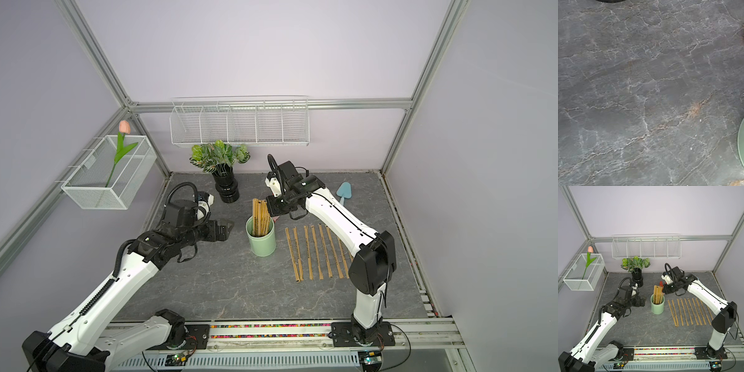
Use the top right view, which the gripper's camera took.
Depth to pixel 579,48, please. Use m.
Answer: Roughly 0.359 meters from the viewpoint.
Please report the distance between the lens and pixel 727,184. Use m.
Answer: Depth: 0.298 meters.
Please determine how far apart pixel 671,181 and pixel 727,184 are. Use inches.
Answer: About 2.6 inches, straight-line.
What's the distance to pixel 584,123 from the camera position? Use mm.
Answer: 330 millimeters or so.
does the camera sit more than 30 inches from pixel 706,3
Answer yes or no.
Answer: no
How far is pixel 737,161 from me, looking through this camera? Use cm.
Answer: I'd say 30.4 centimeters.
